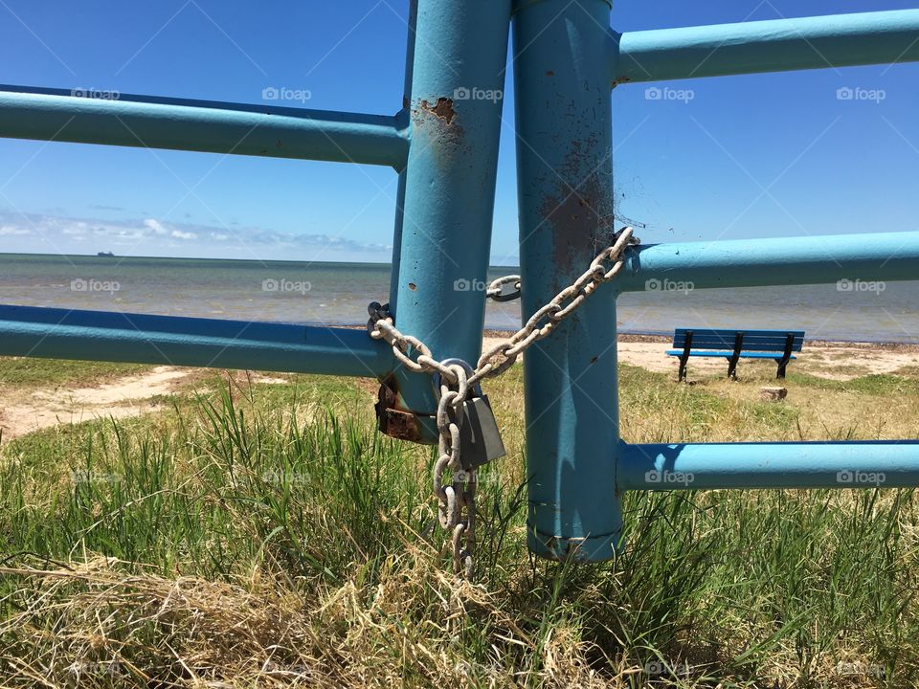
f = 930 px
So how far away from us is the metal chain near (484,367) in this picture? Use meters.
about 0.709 m
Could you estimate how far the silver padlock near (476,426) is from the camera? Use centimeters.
about 71.8 cm
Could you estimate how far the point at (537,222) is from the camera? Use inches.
about 29.5 in
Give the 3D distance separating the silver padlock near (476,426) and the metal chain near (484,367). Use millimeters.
about 47 mm
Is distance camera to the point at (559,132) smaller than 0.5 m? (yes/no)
no
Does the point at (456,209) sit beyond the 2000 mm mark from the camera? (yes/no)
no
